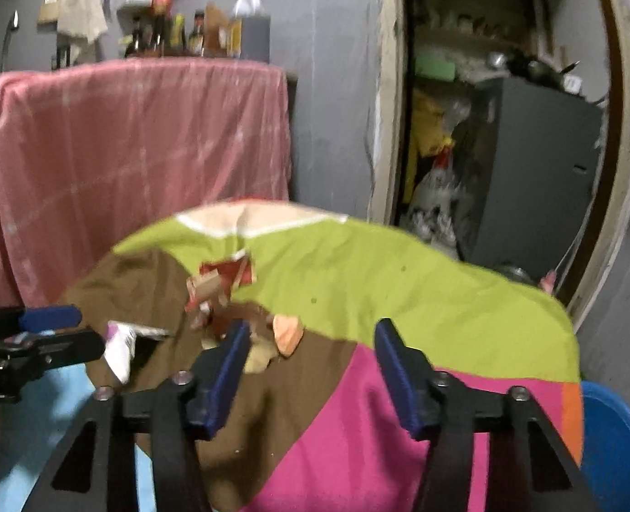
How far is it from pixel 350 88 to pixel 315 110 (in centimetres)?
10.5

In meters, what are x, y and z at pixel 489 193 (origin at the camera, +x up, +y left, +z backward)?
(0.224, -0.638, -0.857)

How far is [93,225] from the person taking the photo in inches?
10.58

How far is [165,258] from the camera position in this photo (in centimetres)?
26.1

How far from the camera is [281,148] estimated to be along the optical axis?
23.18 inches

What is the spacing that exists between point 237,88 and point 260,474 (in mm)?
520

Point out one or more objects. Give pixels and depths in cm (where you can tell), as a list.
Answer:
- blue bin (612, 453)
- wrapper (122, 351): 14.8 cm
- open doorway (494, 130): 78.9 cm

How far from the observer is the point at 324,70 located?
0.571m

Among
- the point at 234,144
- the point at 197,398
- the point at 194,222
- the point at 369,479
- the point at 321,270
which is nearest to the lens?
the point at 197,398

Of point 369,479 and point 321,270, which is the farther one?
point 321,270

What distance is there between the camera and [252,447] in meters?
0.122

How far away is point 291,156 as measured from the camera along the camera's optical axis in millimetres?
715

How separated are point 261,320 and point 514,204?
3.365 ft

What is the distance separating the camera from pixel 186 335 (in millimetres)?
194

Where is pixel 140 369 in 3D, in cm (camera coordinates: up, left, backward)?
(-8.0, 12.0, -15.5)

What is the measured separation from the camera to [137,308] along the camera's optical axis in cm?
21.2

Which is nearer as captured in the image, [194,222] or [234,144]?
[194,222]

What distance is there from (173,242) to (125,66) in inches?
9.29
